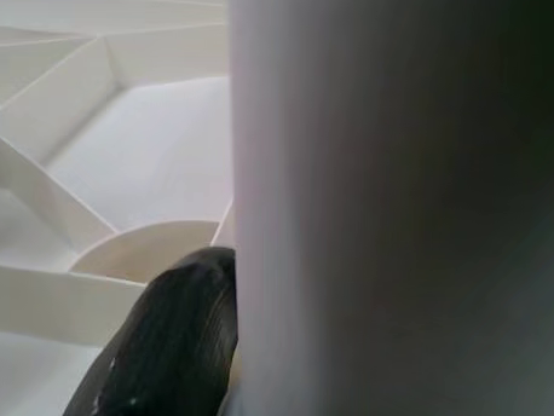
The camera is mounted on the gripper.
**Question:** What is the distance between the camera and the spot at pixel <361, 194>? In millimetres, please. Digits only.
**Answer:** 50

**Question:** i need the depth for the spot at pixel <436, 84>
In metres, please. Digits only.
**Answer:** 0.044

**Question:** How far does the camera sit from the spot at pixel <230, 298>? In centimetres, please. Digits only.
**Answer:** 7.2

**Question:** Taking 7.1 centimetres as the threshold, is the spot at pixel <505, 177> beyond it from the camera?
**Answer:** no

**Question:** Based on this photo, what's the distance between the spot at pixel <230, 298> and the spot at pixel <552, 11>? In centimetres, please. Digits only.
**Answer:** 5.3

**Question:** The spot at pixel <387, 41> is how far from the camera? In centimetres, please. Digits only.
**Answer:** 4.4

